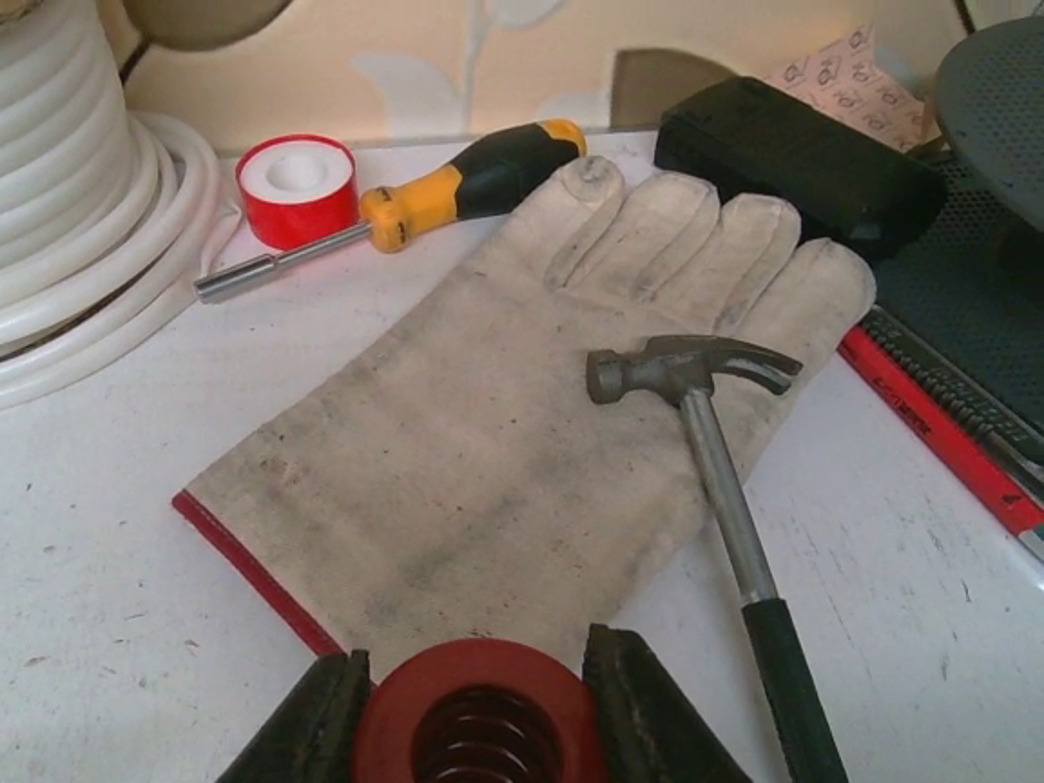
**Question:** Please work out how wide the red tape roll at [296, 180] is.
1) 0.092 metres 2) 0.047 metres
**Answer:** 2)

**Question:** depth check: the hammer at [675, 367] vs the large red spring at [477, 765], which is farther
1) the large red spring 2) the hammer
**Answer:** 2)

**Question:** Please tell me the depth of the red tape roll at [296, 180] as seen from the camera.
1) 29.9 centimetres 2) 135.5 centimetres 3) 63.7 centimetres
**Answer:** 1)

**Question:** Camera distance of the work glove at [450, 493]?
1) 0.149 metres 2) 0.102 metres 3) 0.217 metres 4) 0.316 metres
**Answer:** 3)

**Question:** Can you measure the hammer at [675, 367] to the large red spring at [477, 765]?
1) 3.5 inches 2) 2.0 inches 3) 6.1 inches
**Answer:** 3)

